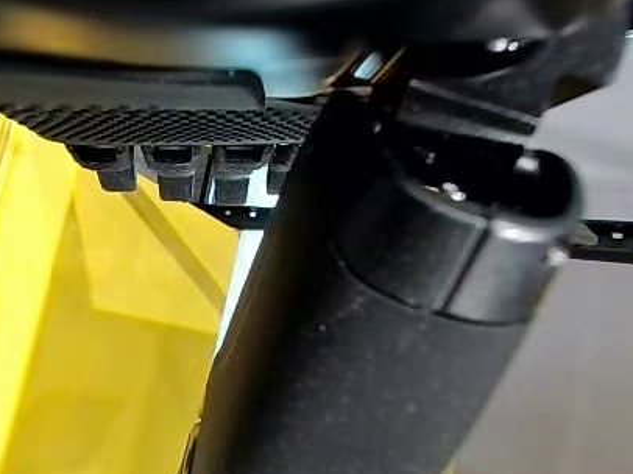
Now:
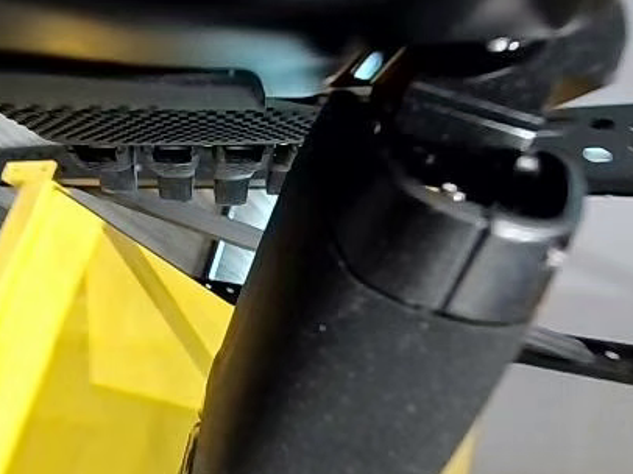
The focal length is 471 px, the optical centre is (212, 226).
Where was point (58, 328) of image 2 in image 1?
[53, 257]
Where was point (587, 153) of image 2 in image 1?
hidden
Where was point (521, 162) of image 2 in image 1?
on the gripper
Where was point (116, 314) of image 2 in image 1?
[111, 240]
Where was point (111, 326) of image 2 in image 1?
[108, 253]
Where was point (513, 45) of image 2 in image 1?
on the gripper
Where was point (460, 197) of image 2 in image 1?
on the gripper
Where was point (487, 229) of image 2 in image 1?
on the gripper
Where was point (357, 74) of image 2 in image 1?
on the gripper
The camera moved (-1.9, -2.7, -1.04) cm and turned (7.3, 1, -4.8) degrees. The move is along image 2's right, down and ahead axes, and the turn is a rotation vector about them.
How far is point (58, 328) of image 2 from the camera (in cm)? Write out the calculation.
In image 1: (53, 257)
Lens distortion: small
With the camera's turn undone = (53, 257) rotated by (-7.3, -1, 4.8) degrees = (37, 304)
Shift in y = 304 - 328 = -24 px
Pixels from centre = 304 - 226 = 78 px
Depth = (focal length × move down - pixels from centre × move ahead) / shift = (471 × (-2.7) - 78 × (-1.04)) / (-24) = (-1271.7 - (-81.12)) / (-24) = -1190.58 / (-24) = 49.6 cm
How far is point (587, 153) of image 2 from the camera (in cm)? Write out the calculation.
In image 1: hidden, so can't triangulate
Depth ≈ 27.7 cm
